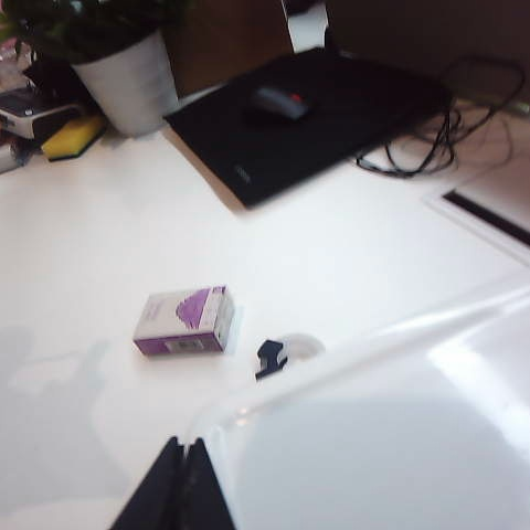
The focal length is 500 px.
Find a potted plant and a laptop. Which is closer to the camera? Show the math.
Potted plant: at (126, 78), depth ≈ 80.9 cm
Laptop: at (317, 123), depth ≈ 64.1 cm
Compare the depths: 64.1 < 80.9
Answer: laptop
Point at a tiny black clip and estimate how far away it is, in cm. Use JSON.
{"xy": [269, 356], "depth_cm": 37.0}
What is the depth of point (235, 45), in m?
0.893
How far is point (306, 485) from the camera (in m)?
0.296
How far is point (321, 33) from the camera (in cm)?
100.0
